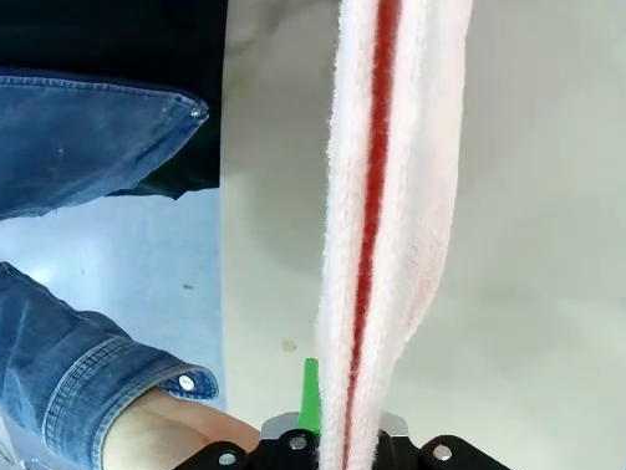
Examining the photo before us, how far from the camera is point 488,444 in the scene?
0.51 metres

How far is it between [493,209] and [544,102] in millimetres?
128

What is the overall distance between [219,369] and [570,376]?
4.963 feet

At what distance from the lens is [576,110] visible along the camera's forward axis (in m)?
0.40

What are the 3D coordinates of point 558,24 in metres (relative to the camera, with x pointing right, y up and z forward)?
(0.249, 0.224, 0.385)

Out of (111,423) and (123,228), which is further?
(123,228)

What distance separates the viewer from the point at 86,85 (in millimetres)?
339

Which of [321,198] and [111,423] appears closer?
[111,423]

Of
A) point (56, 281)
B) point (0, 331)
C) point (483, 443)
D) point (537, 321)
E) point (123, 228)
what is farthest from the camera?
point (56, 281)

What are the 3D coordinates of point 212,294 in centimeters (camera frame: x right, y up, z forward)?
(-38.1, -21.9, 166.2)

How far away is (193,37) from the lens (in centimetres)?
47.1

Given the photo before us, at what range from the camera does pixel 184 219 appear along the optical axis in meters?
1.63

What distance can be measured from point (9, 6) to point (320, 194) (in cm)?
37.8

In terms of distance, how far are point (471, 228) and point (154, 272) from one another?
152.0 centimetres

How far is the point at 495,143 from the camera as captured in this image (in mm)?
437

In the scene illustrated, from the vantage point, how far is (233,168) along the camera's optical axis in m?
0.55

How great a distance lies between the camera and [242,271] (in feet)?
1.89

